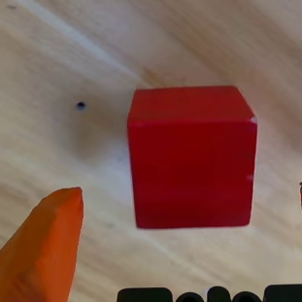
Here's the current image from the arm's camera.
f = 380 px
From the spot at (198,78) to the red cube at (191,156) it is 44mm.
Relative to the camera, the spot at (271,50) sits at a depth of 146mm.
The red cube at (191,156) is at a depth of 121mm.
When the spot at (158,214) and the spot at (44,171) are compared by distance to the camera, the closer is the spot at (158,214).
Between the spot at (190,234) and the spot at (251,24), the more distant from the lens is the spot at (190,234).
